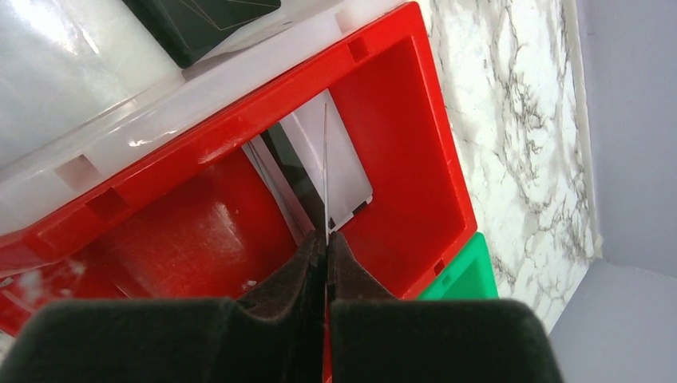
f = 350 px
point-to-point distance the thin pale card at (326, 159)–the surface at (203, 273) (m): 0.091
more distant: the thin pale card at (326, 159) or the surface at (85, 16): thin pale card at (326, 159)
the surface at (659, 73) distance from lens (m): 0.353
extra camera distance the surface at (576, 266) compared to the surface at (203, 273) (m): 0.325
the surface at (366, 139) distance to camera (m): 0.196
range to the surface at (32, 306) (m): 0.109
